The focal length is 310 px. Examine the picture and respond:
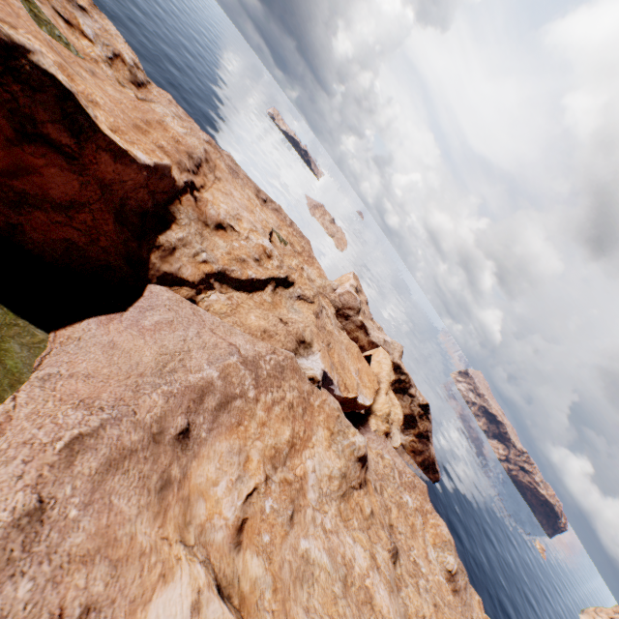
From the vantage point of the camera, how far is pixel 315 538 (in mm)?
21500

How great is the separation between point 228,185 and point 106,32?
60.9ft

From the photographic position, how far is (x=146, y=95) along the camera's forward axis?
117 ft

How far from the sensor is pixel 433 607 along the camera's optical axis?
2589 cm

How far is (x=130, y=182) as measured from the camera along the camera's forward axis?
1992 centimetres

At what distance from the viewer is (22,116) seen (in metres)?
14.2

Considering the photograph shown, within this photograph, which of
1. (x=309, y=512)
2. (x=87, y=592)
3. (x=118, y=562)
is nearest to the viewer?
(x=87, y=592)

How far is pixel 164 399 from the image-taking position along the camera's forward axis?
1673 cm

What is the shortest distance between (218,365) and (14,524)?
11.9 m

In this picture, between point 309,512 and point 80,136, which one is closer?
point 80,136

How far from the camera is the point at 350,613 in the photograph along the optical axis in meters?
19.2

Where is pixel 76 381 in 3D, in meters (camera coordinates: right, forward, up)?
(-11.46, 15.25, -3.55)

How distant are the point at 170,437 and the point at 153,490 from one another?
2705 millimetres

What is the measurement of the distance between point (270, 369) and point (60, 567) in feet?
54.2

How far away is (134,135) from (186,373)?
17.0 meters

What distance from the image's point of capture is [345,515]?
1030 inches

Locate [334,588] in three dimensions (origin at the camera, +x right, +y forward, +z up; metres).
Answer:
(1.57, 19.72, -17.78)

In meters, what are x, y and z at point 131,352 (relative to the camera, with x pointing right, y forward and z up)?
(-10.82, 18.77, -2.61)

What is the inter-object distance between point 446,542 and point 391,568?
80.8 ft

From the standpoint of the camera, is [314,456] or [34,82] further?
[314,456]

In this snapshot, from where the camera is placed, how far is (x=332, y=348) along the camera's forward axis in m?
46.9

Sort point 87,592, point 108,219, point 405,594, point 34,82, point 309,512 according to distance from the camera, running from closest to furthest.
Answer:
point 87,592
point 34,82
point 108,219
point 309,512
point 405,594

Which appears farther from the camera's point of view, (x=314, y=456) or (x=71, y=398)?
(x=314, y=456)
